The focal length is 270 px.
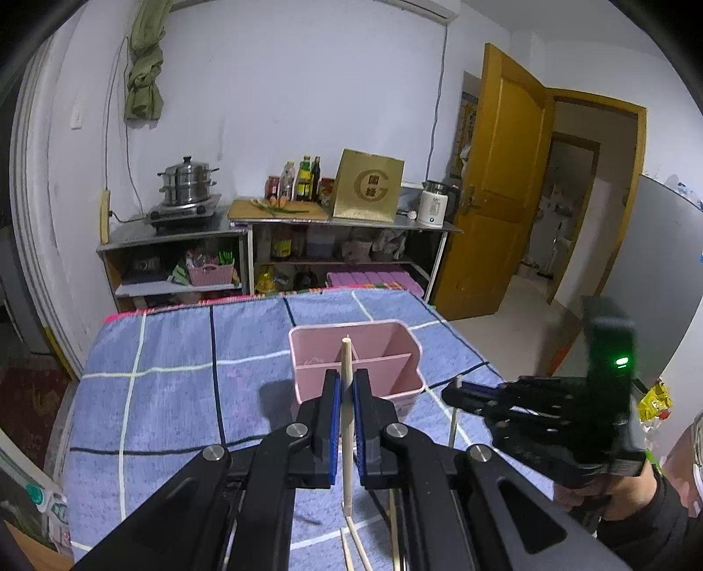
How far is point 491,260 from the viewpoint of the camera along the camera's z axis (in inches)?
67.54

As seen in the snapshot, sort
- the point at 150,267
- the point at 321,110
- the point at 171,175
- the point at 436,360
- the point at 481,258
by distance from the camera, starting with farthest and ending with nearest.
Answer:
the point at 481,258
the point at 321,110
the point at 150,267
the point at 171,175
the point at 436,360

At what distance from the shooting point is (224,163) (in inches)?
48.16

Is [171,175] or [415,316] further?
[171,175]

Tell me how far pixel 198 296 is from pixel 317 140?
107.6cm

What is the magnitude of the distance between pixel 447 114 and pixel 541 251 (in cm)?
281.0

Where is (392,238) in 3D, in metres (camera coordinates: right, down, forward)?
(0.272, -0.429, 1.631)

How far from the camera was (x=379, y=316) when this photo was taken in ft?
1.945

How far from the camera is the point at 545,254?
3187mm

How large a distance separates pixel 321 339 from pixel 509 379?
158.3 centimetres

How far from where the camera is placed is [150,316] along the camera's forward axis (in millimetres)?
454

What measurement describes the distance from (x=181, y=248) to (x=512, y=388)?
4.467 ft

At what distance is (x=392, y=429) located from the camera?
8.1 cm

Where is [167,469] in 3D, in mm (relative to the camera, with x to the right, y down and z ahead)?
(-231, 207, 239)

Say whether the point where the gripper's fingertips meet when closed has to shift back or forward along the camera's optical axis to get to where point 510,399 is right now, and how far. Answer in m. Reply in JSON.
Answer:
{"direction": "forward", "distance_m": 0.051}

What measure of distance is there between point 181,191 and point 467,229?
61.33 inches

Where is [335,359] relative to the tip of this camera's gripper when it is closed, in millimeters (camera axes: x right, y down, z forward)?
(-17, 34, 218)

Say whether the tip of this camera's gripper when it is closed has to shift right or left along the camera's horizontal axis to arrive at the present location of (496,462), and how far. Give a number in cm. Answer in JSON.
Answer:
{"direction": "right", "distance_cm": 4.4}

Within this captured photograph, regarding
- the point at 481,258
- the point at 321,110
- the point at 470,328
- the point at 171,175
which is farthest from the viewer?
the point at 470,328

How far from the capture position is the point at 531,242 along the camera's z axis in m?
2.985

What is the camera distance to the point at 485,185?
4.425 ft

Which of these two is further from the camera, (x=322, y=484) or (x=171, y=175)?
(x=171, y=175)

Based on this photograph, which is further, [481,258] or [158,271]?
[481,258]

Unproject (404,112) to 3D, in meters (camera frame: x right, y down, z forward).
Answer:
(0.344, -1.204, 1.328)

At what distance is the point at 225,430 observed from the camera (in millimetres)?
313

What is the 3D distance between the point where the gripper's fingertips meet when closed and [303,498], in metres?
0.234

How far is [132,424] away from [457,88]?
2209mm
